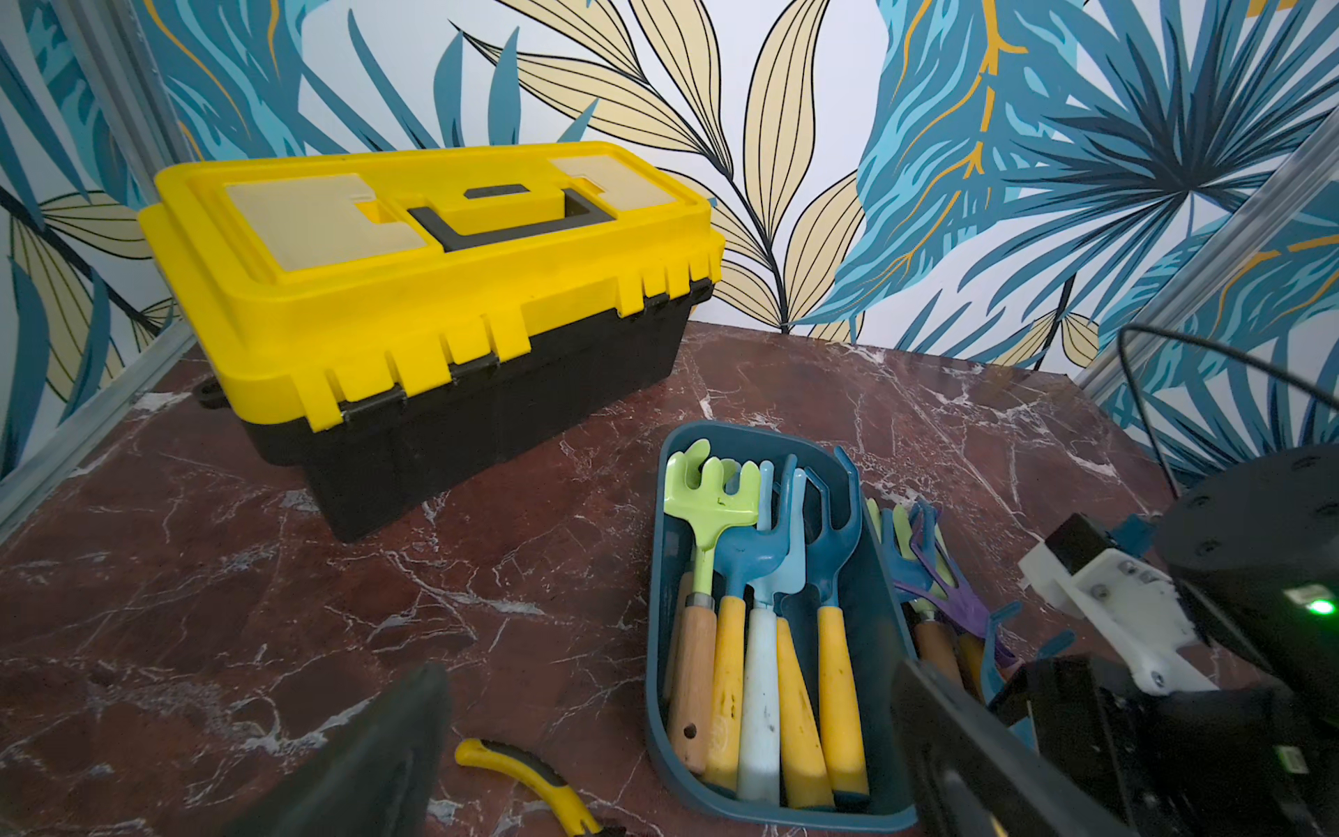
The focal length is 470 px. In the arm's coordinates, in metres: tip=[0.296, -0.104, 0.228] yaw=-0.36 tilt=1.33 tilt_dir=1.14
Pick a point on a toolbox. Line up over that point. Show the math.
Toolbox: at (406, 304)
Where the gripper would land: below the image
Gap right in the image ≈ -0.125 m
Gap up in the image ≈ 0.181 m
Image right, in the arm's axes = (cos(yaw), sin(yaw)) = (cos(-0.36), sin(-0.36)) = (0.936, -0.352)
Image up, in the arm's axes = (-sin(yaw), cos(yaw)) = (0.352, 0.936)
Move = gap right × image right + gap up × image up = -0.125 × (0.936, -0.352) + 0.181 × (0.352, 0.936) = (-0.053, 0.213) m
New position = tip + move = (0.296, -0.104) + (-0.053, 0.213) = (0.243, 0.109) m
Distance to move = √((-0.053)² + 0.213²) = 0.219 m
Lined up before the move (within 0.02 m)? 0.219 ≥ 0.02, so no
